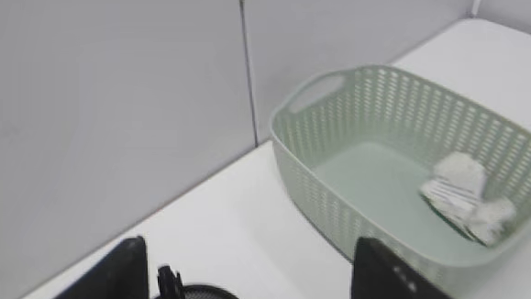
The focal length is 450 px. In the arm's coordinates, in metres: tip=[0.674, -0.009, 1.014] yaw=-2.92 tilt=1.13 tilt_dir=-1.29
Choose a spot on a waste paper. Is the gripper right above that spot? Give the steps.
Waste paper: at (468, 198)
Where the gripper would land: below the image
Offset right in the image ≈ 0.167 m
Offset up in the image ≈ 0.186 m
Image right, in the arm's axes = (cos(yaw), sin(yaw)) = (cos(-2.92), sin(-2.92)) = (-0.976, -0.220)
Image up, in the arm's axes = (-sin(yaw), cos(yaw)) = (0.220, -0.976)
Move = offset right * image right + offset up * image up = 0.167 * (-0.976, -0.220) + 0.186 * (0.220, -0.976) = (-0.122, -0.218) m
New position = tip + move = (0.674, -0.009) + (-0.122, -0.218) = (0.552, -0.227) m
Distance to move = sqrt((-0.122)^2 + (-0.218)^2) = 0.250 m
Lined up (within 0.02 m)? 0.250 >= 0.02, so no
